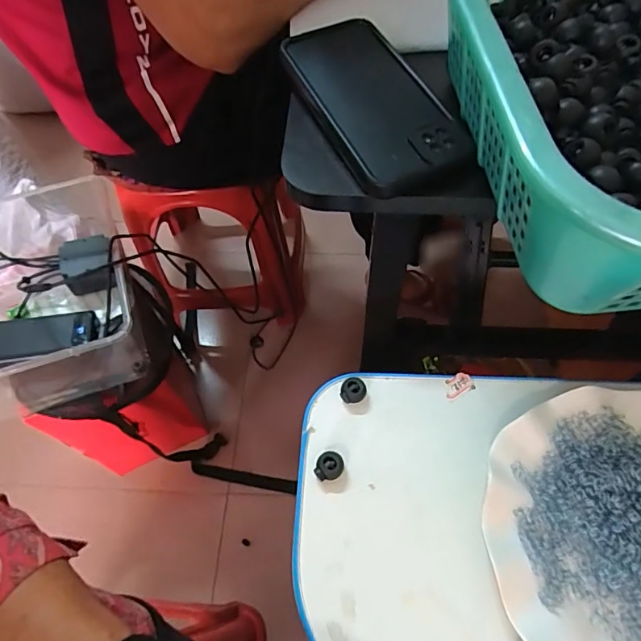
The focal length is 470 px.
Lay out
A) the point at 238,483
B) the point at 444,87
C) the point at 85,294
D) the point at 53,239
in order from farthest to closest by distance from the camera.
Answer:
1. the point at 53,239
2. the point at 238,483
3. the point at 85,294
4. the point at 444,87

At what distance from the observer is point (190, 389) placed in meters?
1.131

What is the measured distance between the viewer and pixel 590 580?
26.8 cm

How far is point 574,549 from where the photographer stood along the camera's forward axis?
0.902 feet

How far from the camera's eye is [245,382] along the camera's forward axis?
3.458 ft

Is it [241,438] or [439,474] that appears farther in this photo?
[241,438]

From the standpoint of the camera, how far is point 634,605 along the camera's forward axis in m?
0.260

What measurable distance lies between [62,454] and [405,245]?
0.839 metres

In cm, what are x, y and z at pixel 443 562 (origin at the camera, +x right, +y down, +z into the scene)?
(7.5, 14.8, 28.6)

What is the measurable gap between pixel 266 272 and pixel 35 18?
1.833 ft

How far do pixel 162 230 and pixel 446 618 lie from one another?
115.3 cm

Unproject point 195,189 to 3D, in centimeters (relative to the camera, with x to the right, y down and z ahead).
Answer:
(-20.6, -21.7, 78.8)

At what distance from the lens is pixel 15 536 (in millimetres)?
292

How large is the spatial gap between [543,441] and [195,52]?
1.314 ft

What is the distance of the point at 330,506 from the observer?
306 millimetres

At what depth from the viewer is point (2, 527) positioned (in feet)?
0.964

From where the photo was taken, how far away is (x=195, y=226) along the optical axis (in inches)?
51.66

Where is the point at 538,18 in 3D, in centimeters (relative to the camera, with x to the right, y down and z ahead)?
(14.4, -19.9, 30.9)

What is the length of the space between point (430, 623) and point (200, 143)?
1.969 ft

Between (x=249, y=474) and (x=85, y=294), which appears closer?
(x=85, y=294)

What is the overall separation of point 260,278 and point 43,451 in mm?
533

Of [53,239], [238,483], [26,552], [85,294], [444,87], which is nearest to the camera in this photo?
[26,552]

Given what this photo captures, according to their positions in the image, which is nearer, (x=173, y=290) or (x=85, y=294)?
(x=85, y=294)
